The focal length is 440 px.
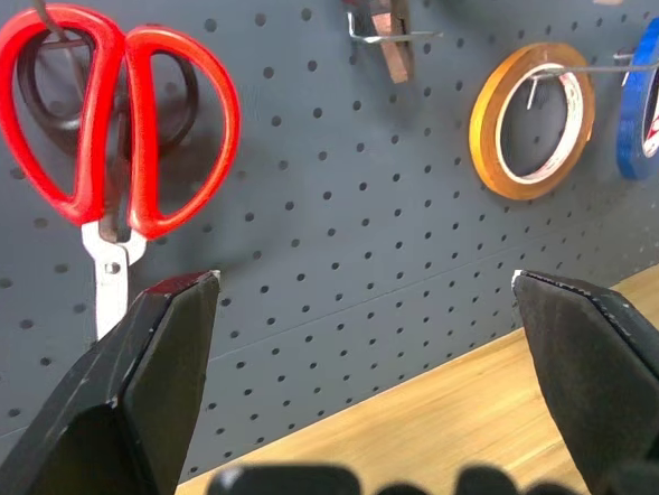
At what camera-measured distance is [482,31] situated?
0.262 meters

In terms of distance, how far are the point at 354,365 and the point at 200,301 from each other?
254 mm

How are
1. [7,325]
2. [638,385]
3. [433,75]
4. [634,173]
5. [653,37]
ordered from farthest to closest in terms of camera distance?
[634,173]
[653,37]
[433,75]
[7,325]
[638,385]

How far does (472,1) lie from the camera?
0.252m

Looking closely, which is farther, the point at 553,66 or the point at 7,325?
the point at 553,66

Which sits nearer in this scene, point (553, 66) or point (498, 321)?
point (553, 66)

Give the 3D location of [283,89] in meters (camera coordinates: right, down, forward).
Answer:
(-0.024, -0.081, 0.227)

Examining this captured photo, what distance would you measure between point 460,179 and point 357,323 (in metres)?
0.122

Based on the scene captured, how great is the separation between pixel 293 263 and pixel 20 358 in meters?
0.153

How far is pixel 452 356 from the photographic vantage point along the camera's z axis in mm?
377

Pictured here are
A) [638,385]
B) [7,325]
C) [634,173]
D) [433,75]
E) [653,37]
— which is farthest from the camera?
[634,173]

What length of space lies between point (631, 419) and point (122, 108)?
0.188 m

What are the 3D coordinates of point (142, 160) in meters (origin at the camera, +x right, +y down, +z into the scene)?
(-0.073, -0.034, 0.173)

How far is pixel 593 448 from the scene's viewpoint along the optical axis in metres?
0.075

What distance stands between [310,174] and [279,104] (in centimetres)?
4.3

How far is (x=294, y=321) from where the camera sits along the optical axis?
0.291m

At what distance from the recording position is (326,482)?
46mm

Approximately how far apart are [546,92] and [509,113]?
0.109 ft

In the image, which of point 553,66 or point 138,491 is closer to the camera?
point 138,491

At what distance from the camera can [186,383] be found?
0.081m

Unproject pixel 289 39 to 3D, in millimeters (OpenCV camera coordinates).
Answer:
(-20, -103, 218)

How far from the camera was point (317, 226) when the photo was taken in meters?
0.269

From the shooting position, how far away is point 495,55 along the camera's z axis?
0.272 metres
